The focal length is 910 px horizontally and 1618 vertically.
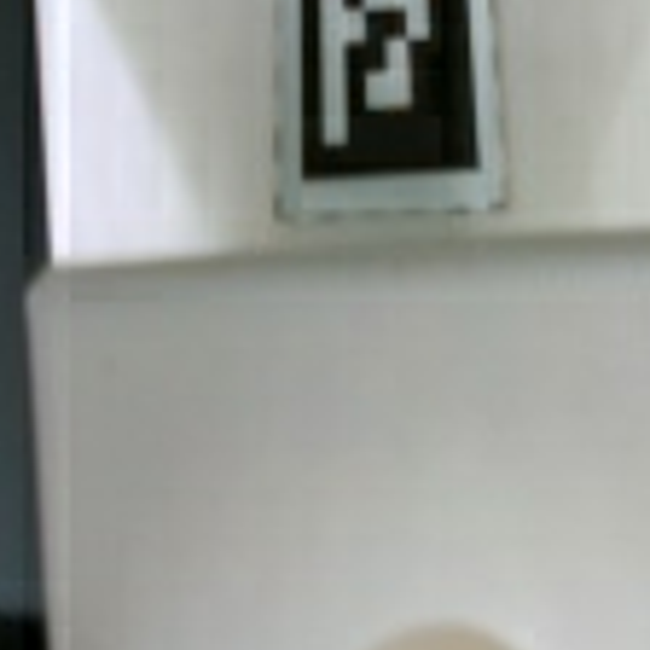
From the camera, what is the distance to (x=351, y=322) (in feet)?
0.260

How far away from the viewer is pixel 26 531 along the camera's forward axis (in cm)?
13.5

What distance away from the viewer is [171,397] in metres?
0.081

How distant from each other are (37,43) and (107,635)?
5.6 centimetres

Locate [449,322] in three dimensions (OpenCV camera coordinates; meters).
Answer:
(0.011, 0.000, 0.079)

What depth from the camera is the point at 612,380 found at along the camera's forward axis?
80mm

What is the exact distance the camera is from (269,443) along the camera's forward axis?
81mm

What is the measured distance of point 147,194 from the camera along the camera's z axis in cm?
11.3

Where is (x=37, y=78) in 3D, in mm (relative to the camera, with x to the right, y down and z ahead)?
(-39, -19, 124)

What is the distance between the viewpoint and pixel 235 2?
10.9 cm

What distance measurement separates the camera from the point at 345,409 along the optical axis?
0.264 ft

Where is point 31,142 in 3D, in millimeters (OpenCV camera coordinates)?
(-40, -14, 125)

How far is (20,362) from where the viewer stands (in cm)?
13.1
